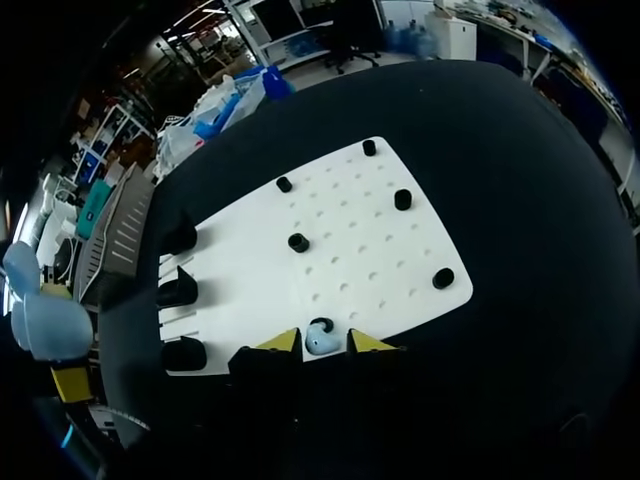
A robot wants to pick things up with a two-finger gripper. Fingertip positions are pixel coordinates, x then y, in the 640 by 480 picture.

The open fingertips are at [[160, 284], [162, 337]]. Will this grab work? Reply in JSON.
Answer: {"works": false, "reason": "misses"}

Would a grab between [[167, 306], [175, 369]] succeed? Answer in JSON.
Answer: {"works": false, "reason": "finger_hits_object"}

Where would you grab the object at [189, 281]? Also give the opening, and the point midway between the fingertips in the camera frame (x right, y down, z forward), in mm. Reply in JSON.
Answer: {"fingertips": [[183, 265], [189, 325]], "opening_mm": 63, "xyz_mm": [-134, 42, 168]}

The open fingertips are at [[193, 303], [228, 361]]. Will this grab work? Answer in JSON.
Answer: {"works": false, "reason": "slips"}

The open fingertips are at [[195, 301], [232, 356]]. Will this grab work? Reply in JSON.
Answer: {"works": false, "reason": "misses"}

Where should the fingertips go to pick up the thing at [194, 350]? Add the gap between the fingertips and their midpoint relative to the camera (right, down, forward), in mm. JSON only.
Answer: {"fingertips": [[185, 330], [196, 382]], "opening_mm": 50, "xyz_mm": [-123, 96, 146]}

